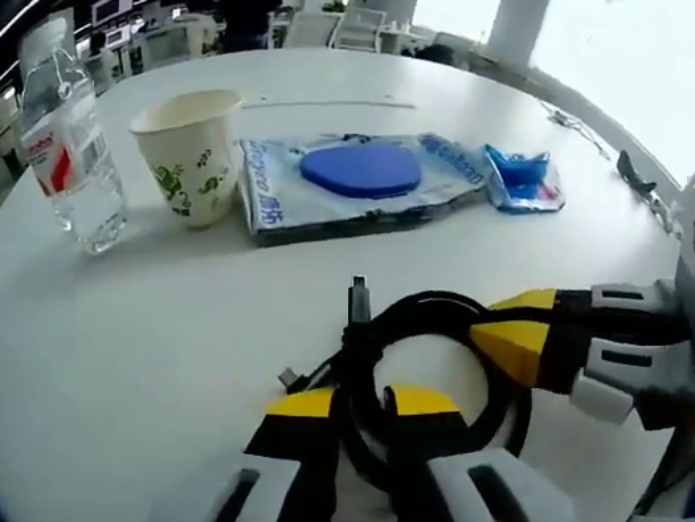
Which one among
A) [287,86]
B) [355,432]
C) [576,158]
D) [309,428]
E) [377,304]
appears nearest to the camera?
[309,428]

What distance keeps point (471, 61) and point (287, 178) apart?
286.8 centimetres

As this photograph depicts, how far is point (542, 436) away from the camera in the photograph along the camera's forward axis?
0.111 m

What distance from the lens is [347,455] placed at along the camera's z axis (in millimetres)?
105

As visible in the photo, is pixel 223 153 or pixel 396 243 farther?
pixel 396 243

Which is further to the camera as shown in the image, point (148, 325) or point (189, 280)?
point (189, 280)

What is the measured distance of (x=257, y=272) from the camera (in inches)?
6.31

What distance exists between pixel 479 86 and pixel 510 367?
89.0 centimetres

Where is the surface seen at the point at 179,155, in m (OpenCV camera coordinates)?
(-0.094, -0.059, 0.128)

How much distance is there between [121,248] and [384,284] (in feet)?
0.626

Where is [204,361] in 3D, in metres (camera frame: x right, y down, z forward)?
(-0.073, 0.050, 0.122)

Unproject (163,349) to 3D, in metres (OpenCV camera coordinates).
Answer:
(-0.099, 0.046, 0.121)

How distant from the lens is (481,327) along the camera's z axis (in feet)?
0.438

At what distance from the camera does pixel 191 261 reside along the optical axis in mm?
158

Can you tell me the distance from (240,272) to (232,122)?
0.090 meters

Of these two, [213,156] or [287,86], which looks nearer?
[213,156]

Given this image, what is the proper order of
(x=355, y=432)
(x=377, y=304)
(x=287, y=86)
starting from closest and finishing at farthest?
(x=355, y=432)
(x=377, y=304)
(x=287, y=86)

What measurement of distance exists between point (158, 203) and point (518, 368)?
0.269 m

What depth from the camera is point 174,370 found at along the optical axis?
0.115 metres

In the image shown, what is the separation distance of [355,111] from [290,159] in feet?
0.570

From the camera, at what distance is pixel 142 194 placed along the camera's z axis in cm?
19.4

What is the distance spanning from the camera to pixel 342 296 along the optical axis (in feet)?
0.518

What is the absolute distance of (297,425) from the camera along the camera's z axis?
7.5 cm
